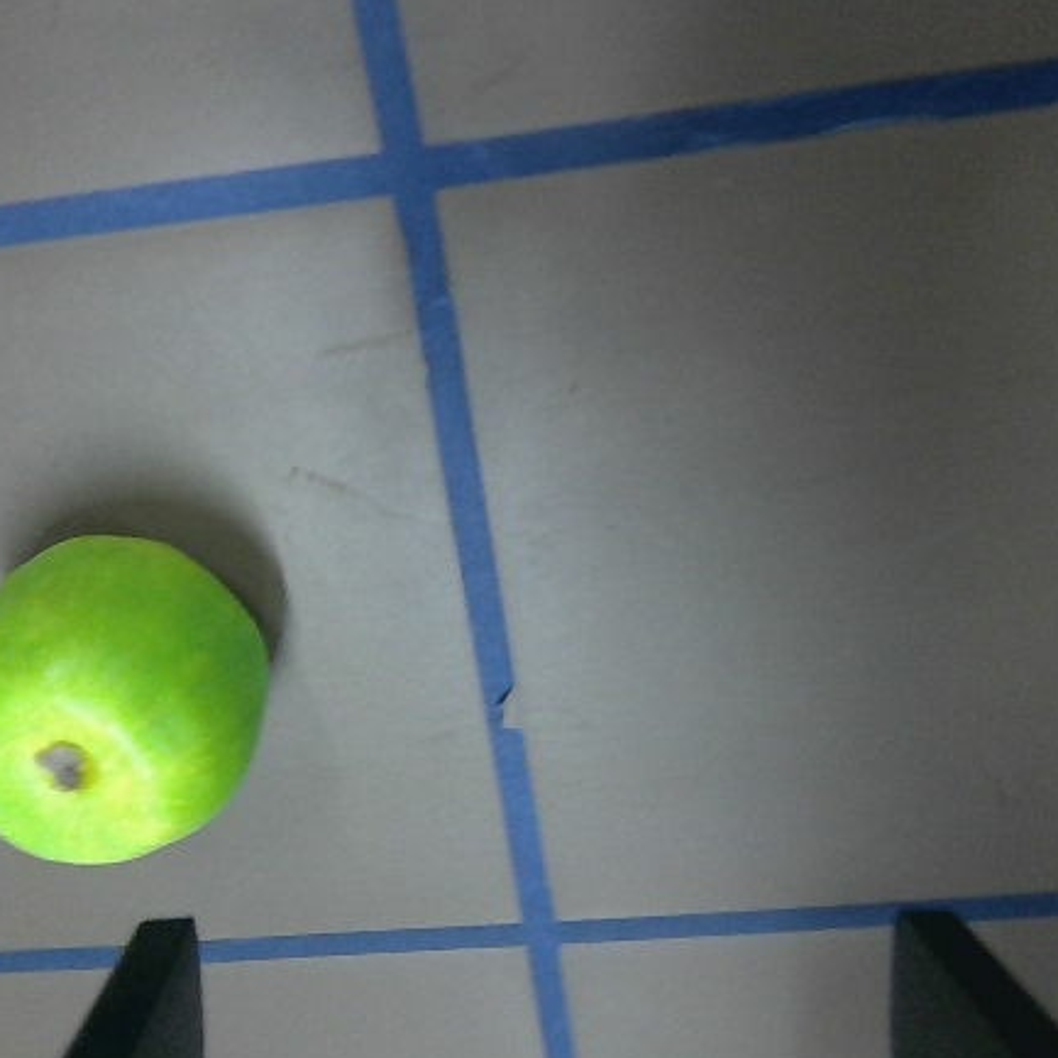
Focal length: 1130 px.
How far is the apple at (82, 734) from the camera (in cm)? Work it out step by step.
Real size ≈ 7.8 cm
Endpoints: (12, 841), (196, 564)
Size in the image = sqrt((196 - 12)^2 + (841 - 564)^2) = 333 px
Depth = focal length * real size / size in the image = 1130 * 7.8 / 333 = 26.5 cm
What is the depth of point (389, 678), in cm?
32.3
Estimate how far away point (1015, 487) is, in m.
0.285
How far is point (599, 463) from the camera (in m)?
0.290
